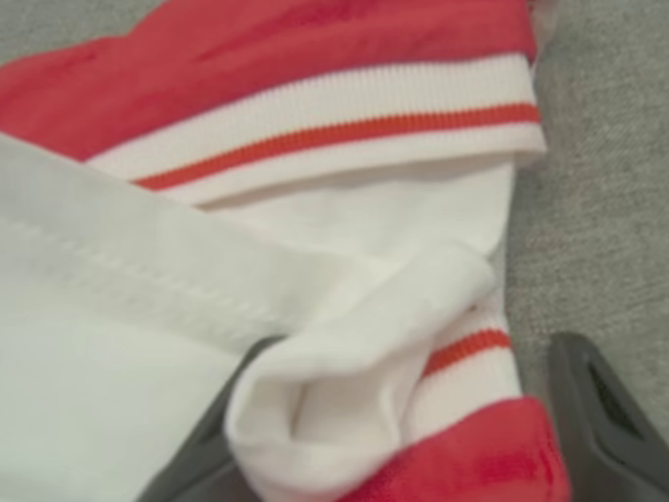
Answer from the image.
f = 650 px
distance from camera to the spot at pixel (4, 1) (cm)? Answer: around 23.0 centimeters
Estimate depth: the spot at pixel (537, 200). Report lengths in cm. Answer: around 11.0 centimeters
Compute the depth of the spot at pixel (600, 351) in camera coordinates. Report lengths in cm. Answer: around 9.0 centimeters
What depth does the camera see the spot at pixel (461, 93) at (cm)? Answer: around 10.4 centimeters
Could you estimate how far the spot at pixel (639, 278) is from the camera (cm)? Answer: around 9.6 centimeters
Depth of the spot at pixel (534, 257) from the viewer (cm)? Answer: around 10.4 centimeters
